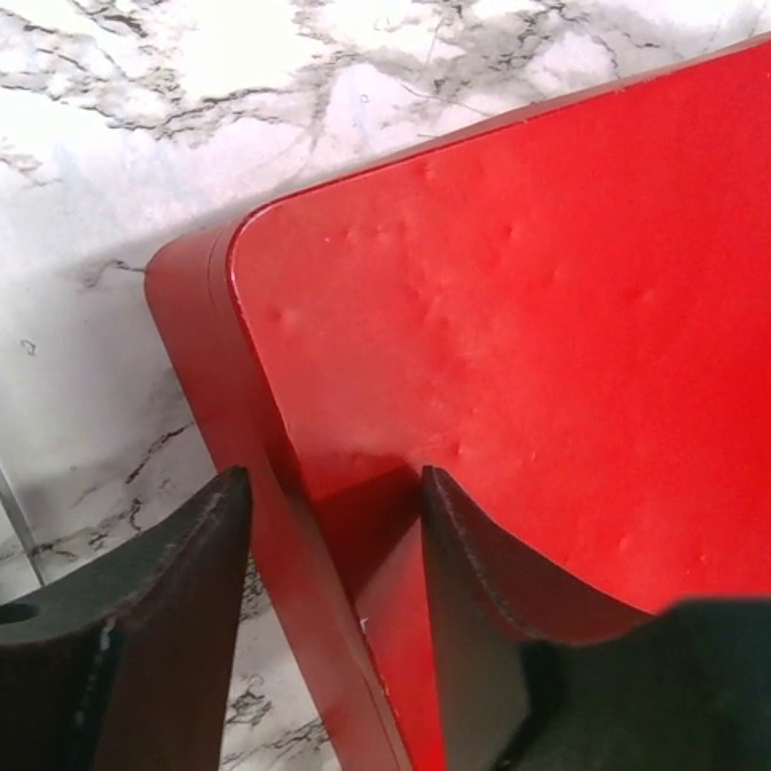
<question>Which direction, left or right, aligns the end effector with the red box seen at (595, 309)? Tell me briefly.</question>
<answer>Looks like right.</answer>
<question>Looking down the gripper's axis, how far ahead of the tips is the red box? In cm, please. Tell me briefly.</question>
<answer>Close to 4.5 centimetres.</answer>
